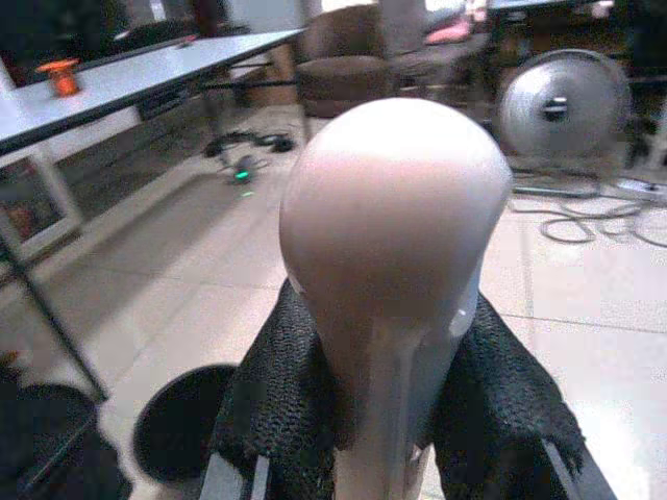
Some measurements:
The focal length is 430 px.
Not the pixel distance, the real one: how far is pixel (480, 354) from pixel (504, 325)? 0.8 centimetres
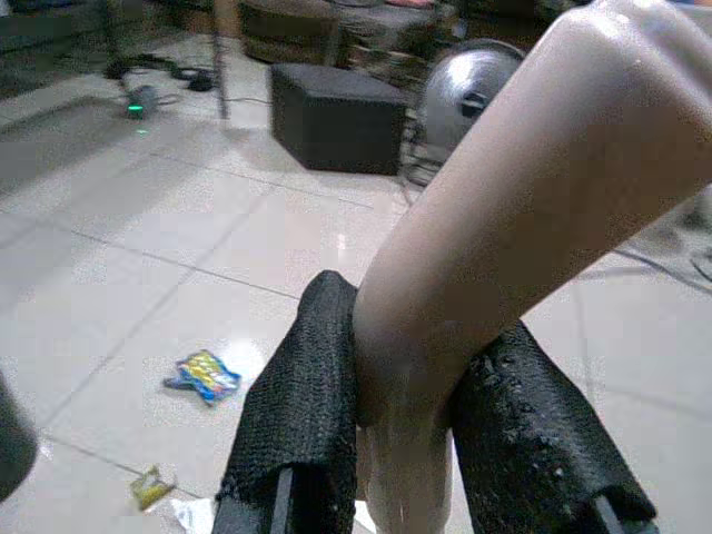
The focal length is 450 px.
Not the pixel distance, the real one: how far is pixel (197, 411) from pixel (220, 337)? 19.2 centimetres
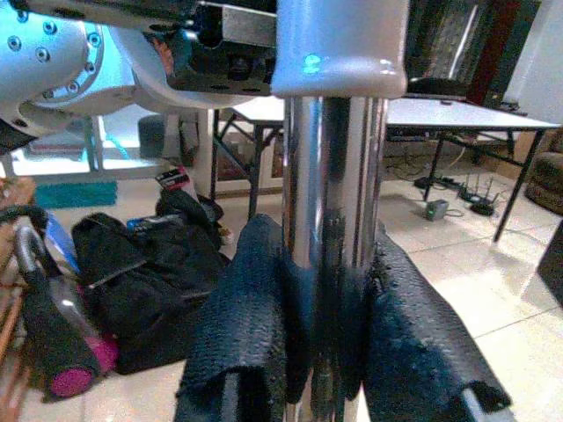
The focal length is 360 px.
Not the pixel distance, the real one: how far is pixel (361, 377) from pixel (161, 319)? 101.3 centimetres
